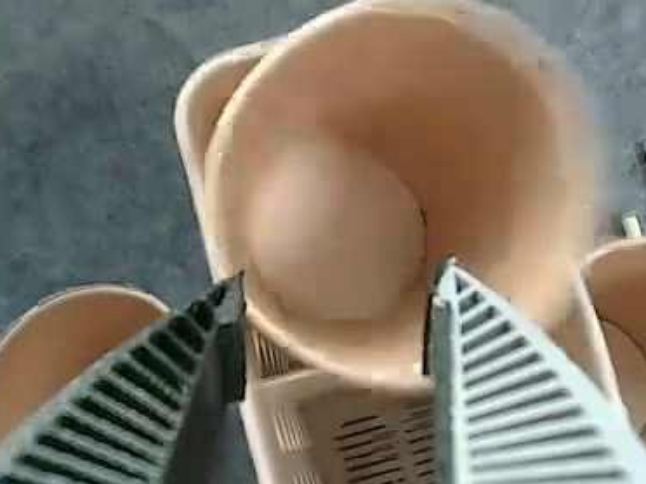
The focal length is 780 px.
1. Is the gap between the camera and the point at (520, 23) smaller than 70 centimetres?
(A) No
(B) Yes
B
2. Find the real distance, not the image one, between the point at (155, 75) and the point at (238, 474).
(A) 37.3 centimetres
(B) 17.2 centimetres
B
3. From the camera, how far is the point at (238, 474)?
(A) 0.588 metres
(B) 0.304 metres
B
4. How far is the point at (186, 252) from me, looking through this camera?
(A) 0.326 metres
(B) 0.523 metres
A
